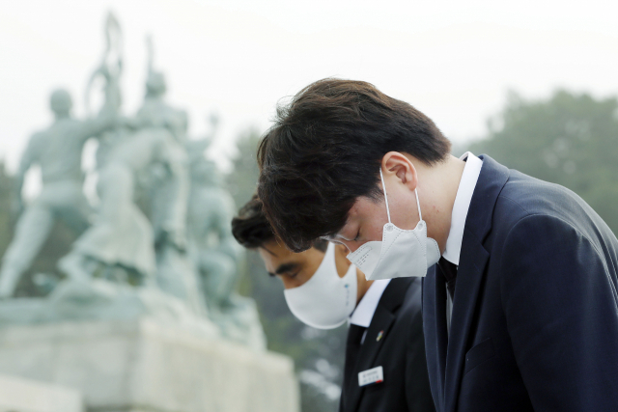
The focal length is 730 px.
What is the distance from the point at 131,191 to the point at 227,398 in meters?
2.63

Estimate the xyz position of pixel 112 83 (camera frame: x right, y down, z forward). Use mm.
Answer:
(-2388, -1490, 8828)

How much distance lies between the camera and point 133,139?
8.81 meters

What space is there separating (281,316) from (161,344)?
1831 centimetres

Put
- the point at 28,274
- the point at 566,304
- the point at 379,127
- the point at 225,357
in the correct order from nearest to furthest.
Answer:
the point at 566,304, the point at 379,127, the point at 225,357, the point at 28,274

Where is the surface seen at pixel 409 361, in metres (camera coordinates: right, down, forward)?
(0.28, 0.43, 2.00)

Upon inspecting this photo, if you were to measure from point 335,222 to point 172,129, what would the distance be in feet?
27.1

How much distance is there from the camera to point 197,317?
8.76 m

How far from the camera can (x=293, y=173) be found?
4.79ft

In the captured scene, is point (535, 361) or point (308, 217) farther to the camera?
point (308, 217)

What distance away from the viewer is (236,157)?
89.1 ft

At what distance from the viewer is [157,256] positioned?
934cm

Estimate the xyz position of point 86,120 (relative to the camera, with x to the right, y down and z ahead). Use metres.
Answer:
(-2.66, -1.03, 8.70)

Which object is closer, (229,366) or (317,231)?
(317,231)

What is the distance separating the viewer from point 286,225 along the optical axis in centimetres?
153

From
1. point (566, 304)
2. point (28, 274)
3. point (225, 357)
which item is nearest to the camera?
point (566, 304)

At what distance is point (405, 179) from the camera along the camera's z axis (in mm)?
1458

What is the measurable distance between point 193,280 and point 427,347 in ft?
26.1

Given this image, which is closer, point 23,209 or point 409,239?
point 409,239

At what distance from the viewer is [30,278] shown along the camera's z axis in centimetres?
2036

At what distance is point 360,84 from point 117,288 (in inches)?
263

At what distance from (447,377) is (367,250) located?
0.32 m

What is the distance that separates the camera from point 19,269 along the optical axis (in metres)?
8.13
